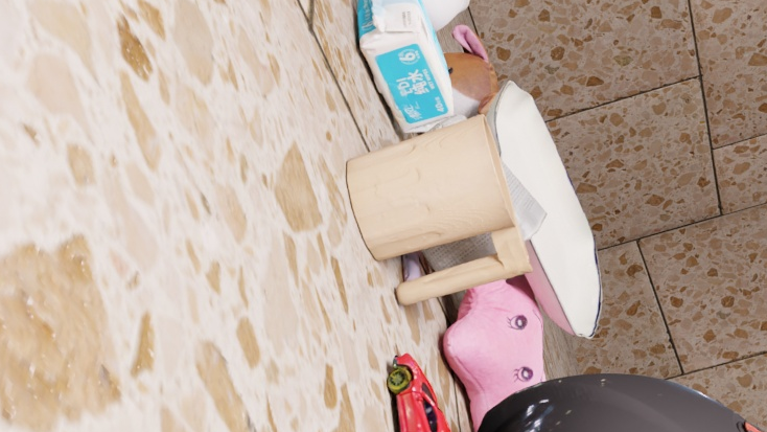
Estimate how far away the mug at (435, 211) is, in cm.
69.9
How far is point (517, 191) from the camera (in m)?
0.736
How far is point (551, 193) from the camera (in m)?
0.908
